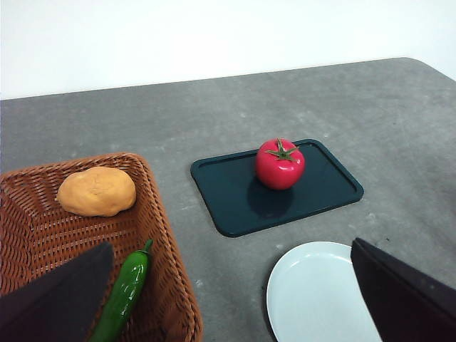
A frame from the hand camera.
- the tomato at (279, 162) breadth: 83 millimetres
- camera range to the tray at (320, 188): 549 millimetres
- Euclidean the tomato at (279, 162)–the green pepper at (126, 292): 277 millimetres
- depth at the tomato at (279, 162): 496 millimetres
